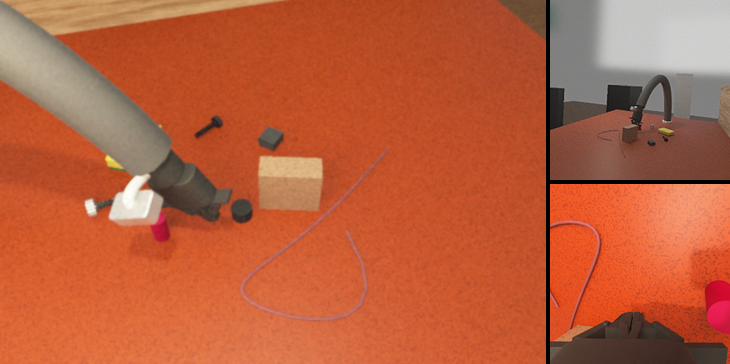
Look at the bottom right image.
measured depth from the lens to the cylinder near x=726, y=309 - 0.078 meters
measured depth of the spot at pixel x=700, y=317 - 0.133 meters
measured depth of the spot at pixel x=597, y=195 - 0.155 meters
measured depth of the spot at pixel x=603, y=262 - 0.177 meters
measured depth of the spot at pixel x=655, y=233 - 0.133 meters
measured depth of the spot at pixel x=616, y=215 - 0.150 meters
